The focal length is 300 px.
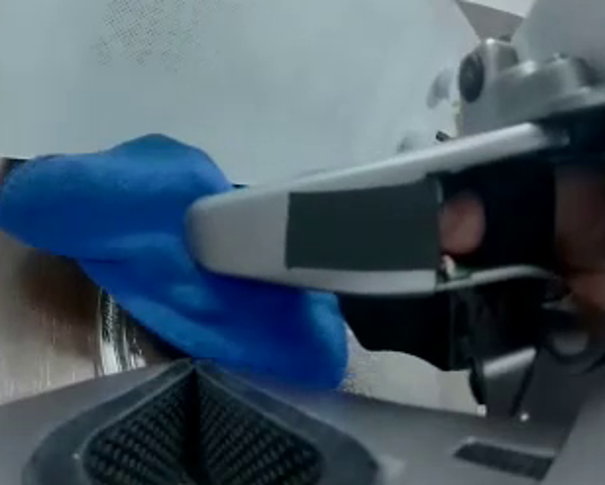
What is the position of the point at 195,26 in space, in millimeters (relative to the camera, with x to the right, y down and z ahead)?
(-54, -128, 141)

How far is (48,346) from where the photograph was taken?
0.089 metres

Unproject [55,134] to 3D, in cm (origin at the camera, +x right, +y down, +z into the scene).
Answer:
(-14.3, -6.6, 12.8)

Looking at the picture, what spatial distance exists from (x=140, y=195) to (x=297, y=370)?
0.082 meters

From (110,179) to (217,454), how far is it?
0.337 feet

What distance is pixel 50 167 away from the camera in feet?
0.251

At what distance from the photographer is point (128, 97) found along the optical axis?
0.144 m

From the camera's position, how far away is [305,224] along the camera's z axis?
74mm

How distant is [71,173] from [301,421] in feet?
0.343

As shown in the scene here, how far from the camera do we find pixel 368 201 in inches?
2.70

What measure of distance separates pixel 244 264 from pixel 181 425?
6.4cm

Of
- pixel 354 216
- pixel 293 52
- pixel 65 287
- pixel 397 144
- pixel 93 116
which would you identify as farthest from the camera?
pixel 397 144

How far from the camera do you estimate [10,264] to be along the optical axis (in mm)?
98

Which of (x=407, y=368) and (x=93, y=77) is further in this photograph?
(x=407, y=368)

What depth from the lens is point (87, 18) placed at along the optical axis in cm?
10.1

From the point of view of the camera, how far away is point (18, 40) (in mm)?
83

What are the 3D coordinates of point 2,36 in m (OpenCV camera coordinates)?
(-0.141, -0.107, 0.076)

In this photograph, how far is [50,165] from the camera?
7.7cm

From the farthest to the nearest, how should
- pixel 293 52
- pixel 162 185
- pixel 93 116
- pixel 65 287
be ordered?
pixel 293 52 → pixel 93 116 → pixel 65 287 → pixel 162 185

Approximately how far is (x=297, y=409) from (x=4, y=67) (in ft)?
0.665

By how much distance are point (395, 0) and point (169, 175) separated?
9.79 inches

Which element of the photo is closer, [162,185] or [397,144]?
[162,185]

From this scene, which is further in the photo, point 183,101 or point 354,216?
point 183,101
